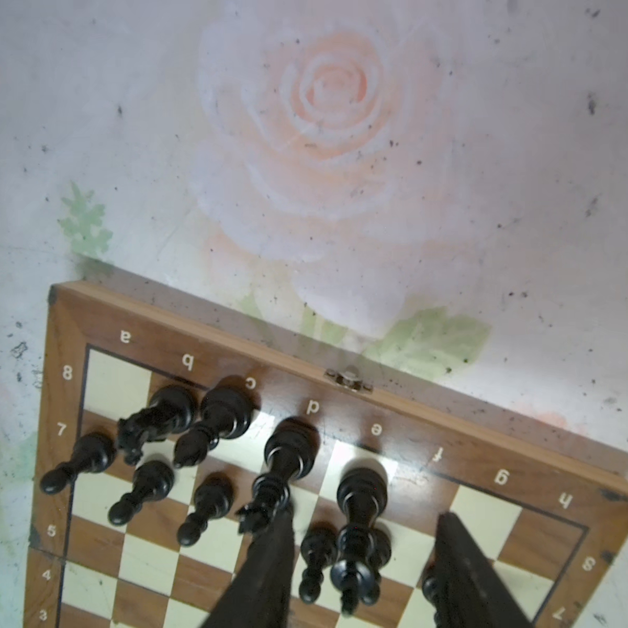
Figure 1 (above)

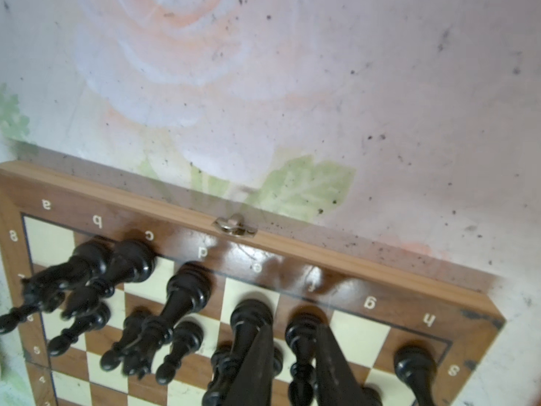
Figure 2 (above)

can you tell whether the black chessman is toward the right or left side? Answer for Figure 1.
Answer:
Left
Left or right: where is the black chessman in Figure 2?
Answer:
Left
